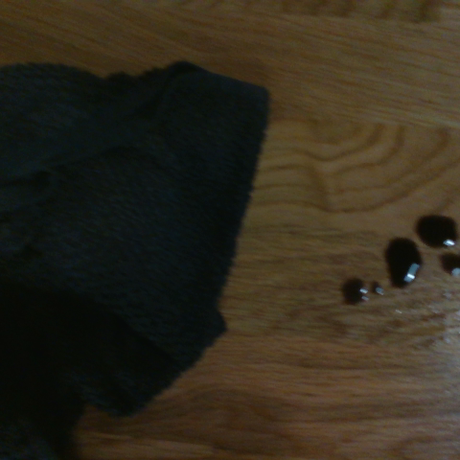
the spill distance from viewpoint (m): 0.26
